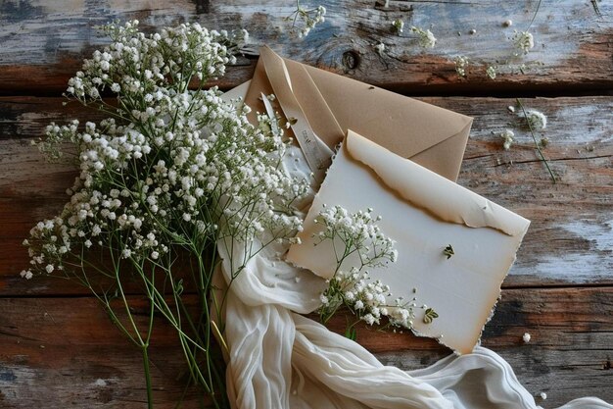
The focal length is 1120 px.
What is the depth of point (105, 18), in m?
0.980
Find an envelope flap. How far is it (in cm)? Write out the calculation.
Pixel: (433, 191)
Endpoints: (345, 146), (521, 234)
Size in the image = √((521 − 345)² + (234 − 146)²) = 197 px
Actual size ≈ 16.7 cm
Distance = focal length × actual size ÷ size in the image = 1120 × 16.7 ÷ 197 = 94.9 cm
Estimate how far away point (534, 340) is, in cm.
96.7
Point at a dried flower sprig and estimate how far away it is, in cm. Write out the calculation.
Pixel: (355, 278)
Endpoints: (336, 206), (379, 323)
Size in the image = √((379 − 336)² + (323 − 206)²) = 125 px
Actual size ≈ 10.2 cm
Distance = focal length × actual size ÷ size in the image = 1120 × 10.2 ÷ 125 = 91.4 cm
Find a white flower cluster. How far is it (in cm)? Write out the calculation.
Pixel: (165, 159)
Endpoints: (26, 243), (277, 127)
Size in the image = √((277 − 26)² + (243 − 127)²) = 277 px
Actual size ≈ 21.9 cm
Distance = focal length × actual size ÷ size in the image = 1120 × 21.9 ÷ 277 = 88.5 cm
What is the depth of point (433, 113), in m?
0.971
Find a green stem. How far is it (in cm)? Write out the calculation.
Pixel: (536, 141)
Endpoints: (517, 98), (554, 183)
Size in the image = √((554 − 517)² + (183 − 98)²) = 93 px
Actual size ≈ 8.3 cm
Distance = focal length × actual size ÷ size in the image = 1120 × 8.3 ÷ 93 = 100.0 cm
